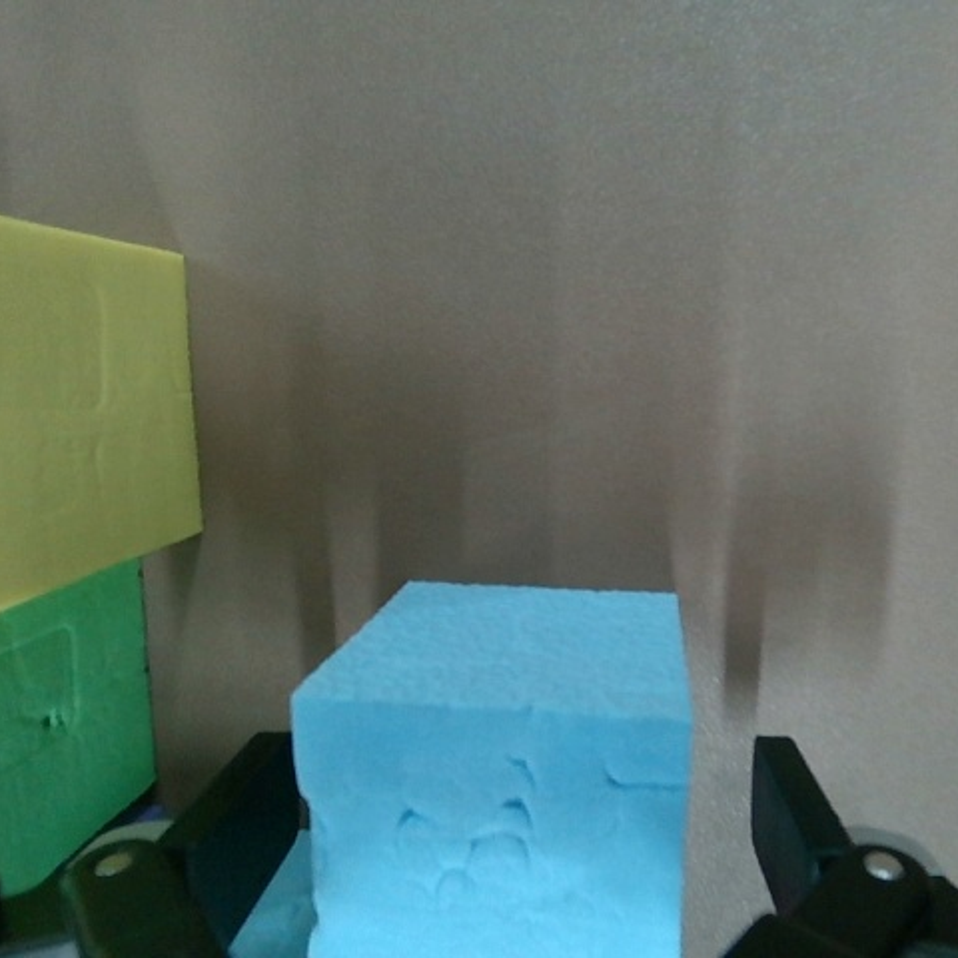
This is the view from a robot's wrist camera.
1. Would the yellow cube at (62, 468) survive a crop that discards the right half of the image?
yes
2. In a sideways sweep starting at the far left edge of the camera view, does the gripper line up with the green block at (40, 753) after or before its current spot?
before
3. Mirror this picture across its horizontal midline: is the yellow cube at (62, 468) now right or left of centre?
left
4. Counting objects from the left edge of the photo, would the light blue block at (493, 739) be counted before the green block at (40, 753)?
no
